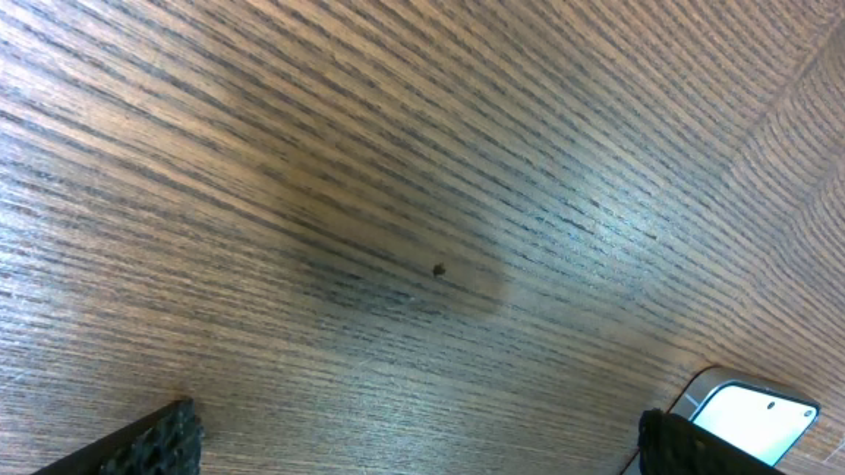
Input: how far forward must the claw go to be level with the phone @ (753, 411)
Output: ~0.052 m.
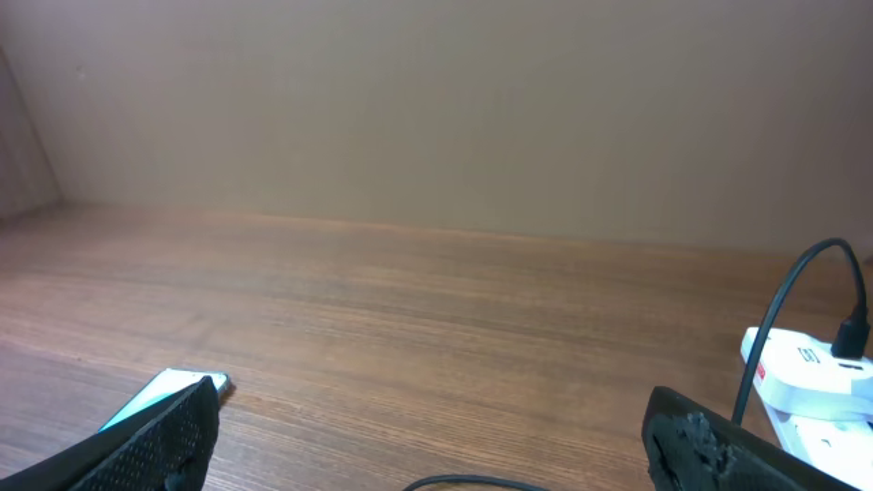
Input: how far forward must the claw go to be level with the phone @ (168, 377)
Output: ~0.221 m.
